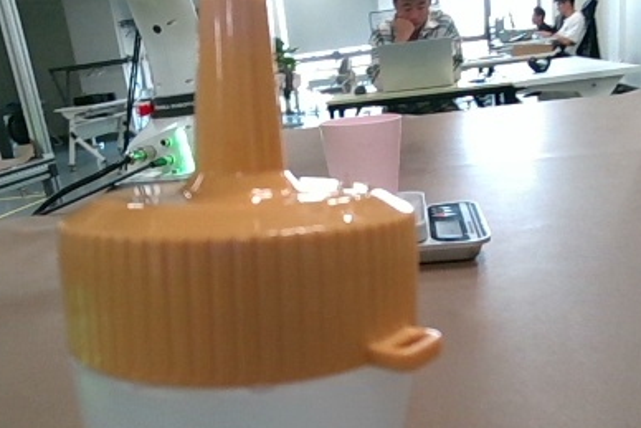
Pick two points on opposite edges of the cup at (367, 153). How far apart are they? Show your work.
Physical size ≈ 6.7 cm
Opposite edges: (324, 153), (398, 153)
Apparent size = 398 - 324 = 74 px
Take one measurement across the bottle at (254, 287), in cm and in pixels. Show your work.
Physical size ≈ 4.7 cm
Opposite edges: (67, 318), (417, 261)
Apparent size = √((417 - 67)² + (318 - 261)²) = 355 px
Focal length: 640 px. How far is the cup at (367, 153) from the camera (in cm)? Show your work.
Depth = focal length · physical size / apparent size = 640 · 6.7 / 74 = 57.9 cm
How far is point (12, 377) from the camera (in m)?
0.430
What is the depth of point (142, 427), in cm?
8.1
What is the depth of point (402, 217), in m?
0.085
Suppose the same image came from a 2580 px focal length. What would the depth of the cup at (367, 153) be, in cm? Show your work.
Depth = focal length · physical size / apparent size = 2580 · 6.7 / 74 = 233.6 cm
